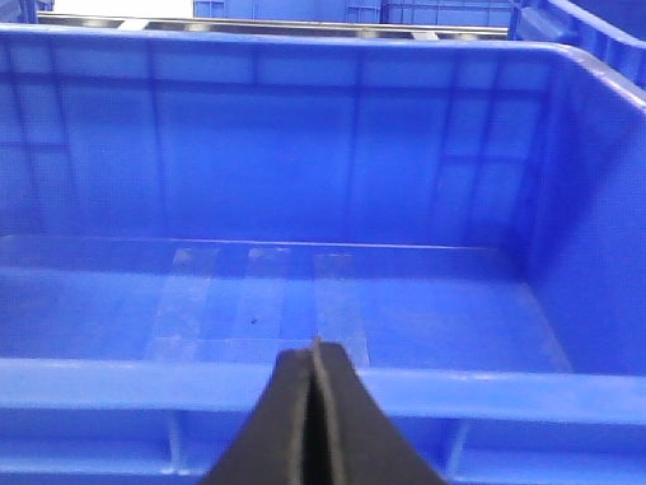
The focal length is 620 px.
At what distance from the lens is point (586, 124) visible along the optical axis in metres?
0.367

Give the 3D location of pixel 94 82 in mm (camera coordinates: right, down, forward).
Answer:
(-147, -103, 396)

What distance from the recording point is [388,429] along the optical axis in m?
0.086

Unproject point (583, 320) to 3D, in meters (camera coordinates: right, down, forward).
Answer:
(0.147, 0.044, 0.360)

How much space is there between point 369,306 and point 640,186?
0.563 ft

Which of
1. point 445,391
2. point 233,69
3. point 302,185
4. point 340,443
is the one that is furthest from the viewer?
point 302,185

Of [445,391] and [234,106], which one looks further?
[234,106]

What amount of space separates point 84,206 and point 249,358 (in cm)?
17.7

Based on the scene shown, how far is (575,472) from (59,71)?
362 millimetres

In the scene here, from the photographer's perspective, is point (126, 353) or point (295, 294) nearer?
point (126, 353)

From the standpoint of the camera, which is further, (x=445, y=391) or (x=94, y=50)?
(x=94, y=50)

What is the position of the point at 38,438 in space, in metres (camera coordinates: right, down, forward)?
(-0.080, 0.055, 0.177)

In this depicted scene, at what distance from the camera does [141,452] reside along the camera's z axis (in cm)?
17.8

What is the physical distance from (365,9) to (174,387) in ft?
3.519

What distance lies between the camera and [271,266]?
0.437 meters

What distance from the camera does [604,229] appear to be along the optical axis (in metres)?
0.343

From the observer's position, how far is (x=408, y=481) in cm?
7.3

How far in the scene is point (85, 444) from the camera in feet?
0.583

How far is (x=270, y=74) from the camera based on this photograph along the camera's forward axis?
0.394 meters

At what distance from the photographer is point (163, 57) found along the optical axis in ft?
1.272

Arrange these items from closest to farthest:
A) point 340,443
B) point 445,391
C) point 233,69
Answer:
point 340,443 → point 445,391 → point 233,69

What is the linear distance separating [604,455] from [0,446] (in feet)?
0.569

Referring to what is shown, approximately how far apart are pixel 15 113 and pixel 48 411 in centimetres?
29.7
